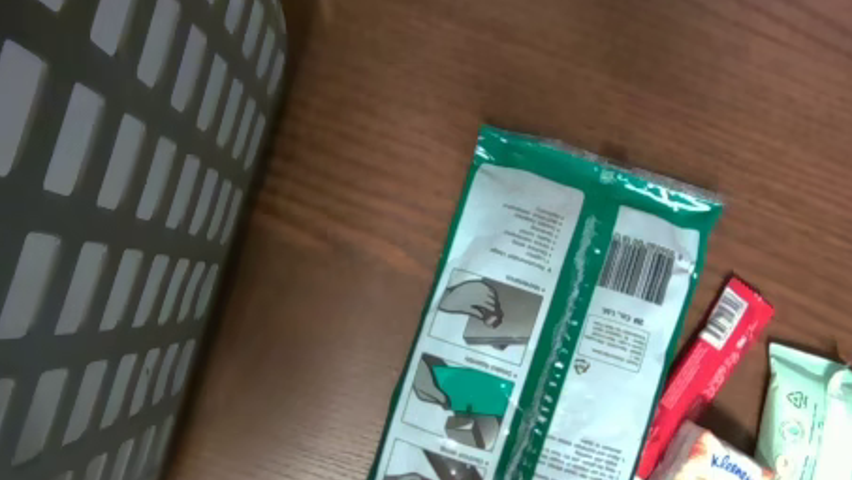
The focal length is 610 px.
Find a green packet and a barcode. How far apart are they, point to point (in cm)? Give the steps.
Green packet: pixel (572, 258), depth ≈ 32.6 cm
Barcode: pixel (640, 262), depth ≈ 32.8 cm
Offset in the image plane ≈ 3.7 cm
Depth offset = 32.8 - 32.6 = 0.2 cm
Straight-line distance = √(offset in the image plane² + depth offset²) = √(3.7² + 0.2²) = 3.7 cm
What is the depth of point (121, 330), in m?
0.197
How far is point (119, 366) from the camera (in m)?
0.204
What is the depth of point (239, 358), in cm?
32.9
